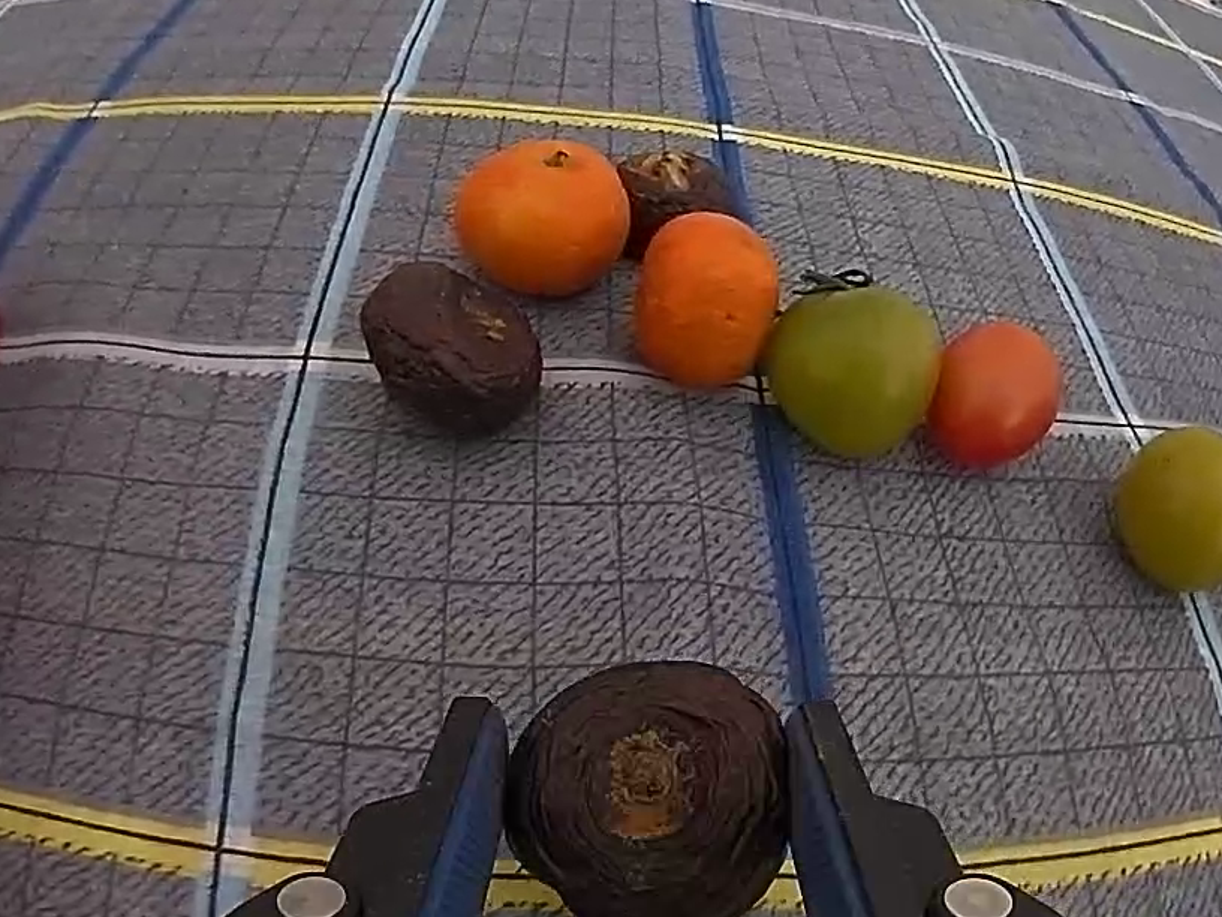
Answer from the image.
To stop the yellow-green fruit at (1188, 507) from being pushed sideways into the green tomato at (855, 358), which side of the yellow-green fruit at (1188, 507) should a stopper go on, left or right, as the camera sees it?
1) right 2) left
2
Moving straight from the camera at a steady speed, which of the green tomato at (855, 358) or the dark wrinkled fruit at (647, 784) would be reached later?
1) the green tomato 2) the dark wrinkled fruit
1
If the yellow-green fruit at (1188, 507) stays put and the green tomato at (855, 358) is nudged so they separate, which way is the green tomato at (855, 358) nudged, left or right, as the camera sees it?
1) left 2) right
1
Suppose a robot labels objects in order along a horizontal pass, and the red tomato at (996, 393) gets an earlier label than the dark wrinkled fruit at (647, 784). Did it start at the left or right?
1) left 2) right
2
Suppose a cable pulls the dark wrinkled fruit at (647, 784) and the yellow-green fruit at (1188, 507) toward the lens at the same speed. Does the yellow-green fruit at (1188, 507) arrive first?
1) yes 2) no
2
With y measured upward from the image's bottom edge, which of the red tomato at (996, 393) or the dark wrinkled fruit at (647, 784) comes first when sorting by y ascending?
1) the dark wrinkled fruit 2) the red tomato
1
